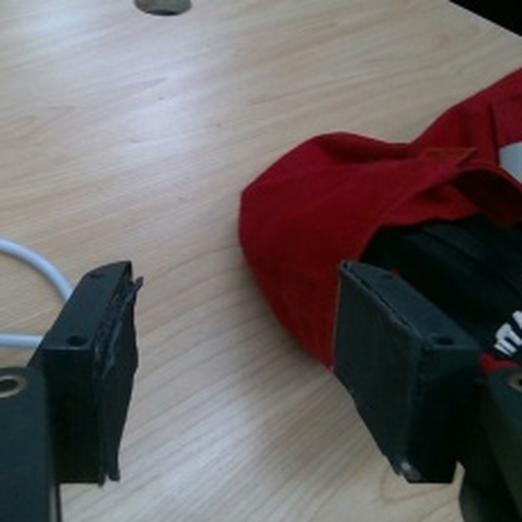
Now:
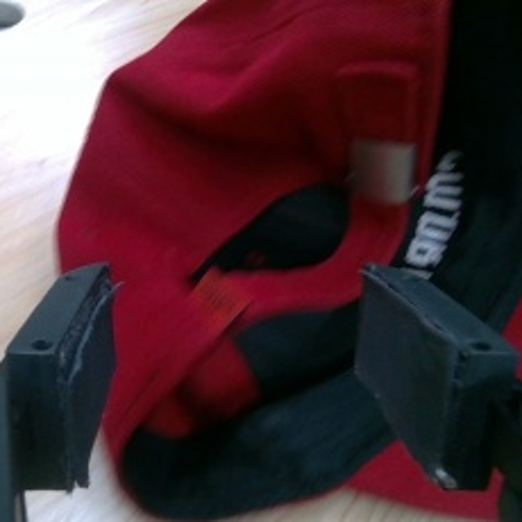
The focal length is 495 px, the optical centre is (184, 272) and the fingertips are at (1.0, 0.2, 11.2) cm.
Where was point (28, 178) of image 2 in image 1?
[210, 135]
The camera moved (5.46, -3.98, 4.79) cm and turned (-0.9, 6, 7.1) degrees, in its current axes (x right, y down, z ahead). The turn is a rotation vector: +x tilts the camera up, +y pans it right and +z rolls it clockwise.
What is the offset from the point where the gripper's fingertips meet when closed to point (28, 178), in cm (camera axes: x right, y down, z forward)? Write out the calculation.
In image 1: (210, 135)
Lens distortion: small
With the camera's turn undone = (210, 135) rotated by (0.9, -6, -7.1) degrees = (141, 127)
Shift in x = 141 - 28 = 113 px
Pixels from centre = 141 - 184 = -43 px
Depth = (focal length · move right - pixels from centre · move ahead) / shift = (495 · 5.46 - (-43) · 4.79) / 113 = (2702.7 - (-205.97)) / 113 = 2908.67 / 113 = 25.7 cm
Right of the camera = (x - centre x) · depth / focal length = (28 - 184) · 25.7 / 495 = -8.1 cm
Down from the camera = (y - centre y) · depth / focal length = (178 - 272) · 25.7 / 495 = -4.9 cm
From the fingertips = (right, down, depth) - fingertips = (-8.1, -4.9, 25.7) - (1.0, 0.2, 11.2) = (-9.1, -5.1, 14.5) cm
Would closing now pinch that exact spot? no
